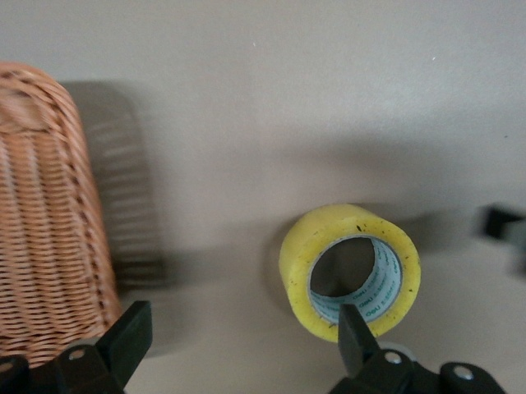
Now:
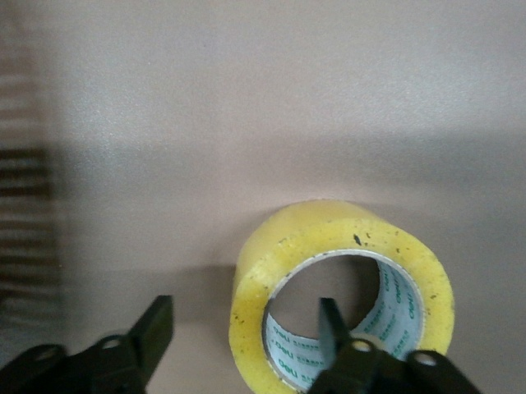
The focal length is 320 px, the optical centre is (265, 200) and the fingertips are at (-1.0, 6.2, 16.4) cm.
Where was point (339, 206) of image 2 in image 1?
[345, 208]
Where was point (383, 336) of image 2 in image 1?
[380, 287]
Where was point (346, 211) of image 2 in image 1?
[350, 211]
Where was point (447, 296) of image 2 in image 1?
[415, 256]
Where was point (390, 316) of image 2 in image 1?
[383, 274]
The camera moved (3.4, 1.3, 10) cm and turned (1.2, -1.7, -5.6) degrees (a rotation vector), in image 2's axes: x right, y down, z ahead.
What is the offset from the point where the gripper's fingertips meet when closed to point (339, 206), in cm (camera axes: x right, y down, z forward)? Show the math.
In image 1: (345, 208)
Lens distortion: small, but the parallax is too slight for a reliable depth
Estimated depth: about 16.8 cm
Right of the camera = (x - centre x) * depth / focal length = (339 - 265) * 16.8 / 320 = 3.9 cm
Down from the camera = (y - centre y) * depth / focal length = (206 - 200) * 16.8 / 320 = 0.3 cm
From the fingertips = (right, down, depth) - fingertips = (3.9, 0.3, 16.8) - (-1.0, 6.2, 16.4) = (4.9, -5.9, 0.4) cm
Between the fingers? no
